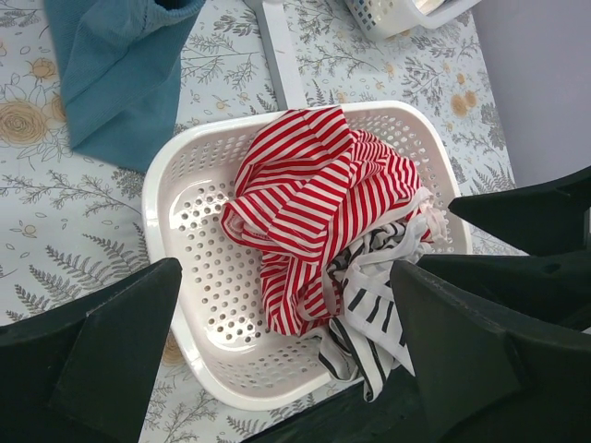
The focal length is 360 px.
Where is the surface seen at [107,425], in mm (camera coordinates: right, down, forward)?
(-47, 52, 92)

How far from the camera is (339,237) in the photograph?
1.097 feet

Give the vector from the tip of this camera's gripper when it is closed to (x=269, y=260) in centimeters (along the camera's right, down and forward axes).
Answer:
(-1.8, 1.8, 22.0)

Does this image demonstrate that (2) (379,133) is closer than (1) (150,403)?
No

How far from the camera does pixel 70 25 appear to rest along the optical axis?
0.31 meters

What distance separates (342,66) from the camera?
0.49 meters

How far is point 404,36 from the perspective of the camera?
1.862 ft

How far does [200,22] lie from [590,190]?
0.40m

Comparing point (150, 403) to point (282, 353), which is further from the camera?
point (282, 353)

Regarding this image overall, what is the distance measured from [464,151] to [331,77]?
27.1cm

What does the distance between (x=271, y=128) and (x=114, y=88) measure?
0.455 feet

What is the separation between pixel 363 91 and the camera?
50.6 centimetres

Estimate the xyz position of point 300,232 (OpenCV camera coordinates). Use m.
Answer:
(0.010, 0.006, 0.306)

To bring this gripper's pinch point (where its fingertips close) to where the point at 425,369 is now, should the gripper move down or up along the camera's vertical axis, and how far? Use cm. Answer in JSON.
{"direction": "down", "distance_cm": 2.8}

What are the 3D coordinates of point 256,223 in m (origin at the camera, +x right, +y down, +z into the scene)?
(-0.028, -0.001, 0.316)

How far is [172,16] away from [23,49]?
0.21m

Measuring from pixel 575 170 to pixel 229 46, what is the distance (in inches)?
24.09

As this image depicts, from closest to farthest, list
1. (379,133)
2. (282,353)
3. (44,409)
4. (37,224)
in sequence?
(44,409), (37,224), (282,353), (379,133)

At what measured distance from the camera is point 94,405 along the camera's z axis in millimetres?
86

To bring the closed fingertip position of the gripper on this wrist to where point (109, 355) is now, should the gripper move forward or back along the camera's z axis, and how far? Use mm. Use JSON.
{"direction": "back", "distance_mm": 57}

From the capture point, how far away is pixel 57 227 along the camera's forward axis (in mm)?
310

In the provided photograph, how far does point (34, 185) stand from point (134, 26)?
0.540 feet

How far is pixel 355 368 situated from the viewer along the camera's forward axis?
311 mm

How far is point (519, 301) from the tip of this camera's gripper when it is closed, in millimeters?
156

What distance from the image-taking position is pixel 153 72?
11.77 inches

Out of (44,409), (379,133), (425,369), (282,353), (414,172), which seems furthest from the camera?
(379,133)
